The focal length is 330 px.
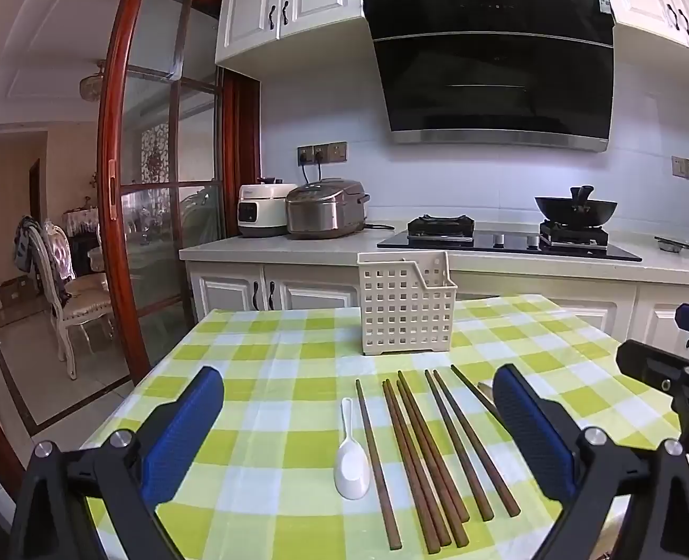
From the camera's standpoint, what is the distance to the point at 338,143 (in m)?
1.417

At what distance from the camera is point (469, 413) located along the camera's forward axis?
33.6cm

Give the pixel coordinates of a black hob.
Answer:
(508, 242)

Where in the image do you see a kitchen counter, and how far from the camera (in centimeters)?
(308, 247), 100.3 centimeters

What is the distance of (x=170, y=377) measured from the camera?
0.435 m

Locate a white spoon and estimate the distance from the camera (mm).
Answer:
[351,464], 259 mm

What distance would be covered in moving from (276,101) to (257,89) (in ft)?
0.464

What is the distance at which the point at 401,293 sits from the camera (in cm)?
46.7

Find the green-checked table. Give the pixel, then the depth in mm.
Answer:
[265, 353], 519 mm

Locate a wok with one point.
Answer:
[575,208]

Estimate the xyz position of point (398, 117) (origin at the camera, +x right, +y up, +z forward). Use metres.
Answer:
(0.208, 0.638, 1.154)

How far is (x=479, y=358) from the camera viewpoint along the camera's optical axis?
461 mm

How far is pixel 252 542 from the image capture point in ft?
0.614

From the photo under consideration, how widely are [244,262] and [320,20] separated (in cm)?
94.7

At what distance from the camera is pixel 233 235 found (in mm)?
1593

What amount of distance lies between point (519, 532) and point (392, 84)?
1.291m

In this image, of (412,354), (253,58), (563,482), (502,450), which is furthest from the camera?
(253,58)

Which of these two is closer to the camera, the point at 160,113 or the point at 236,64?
the point at 160,113

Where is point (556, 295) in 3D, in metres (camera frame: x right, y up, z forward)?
(0.534, -0.040, 0.700)

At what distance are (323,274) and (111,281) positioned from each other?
81.0 centimetres

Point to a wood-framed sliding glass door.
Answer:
(170,184)

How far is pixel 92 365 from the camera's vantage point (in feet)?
5.849

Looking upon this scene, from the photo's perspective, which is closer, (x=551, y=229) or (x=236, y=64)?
(x=551, y=229)
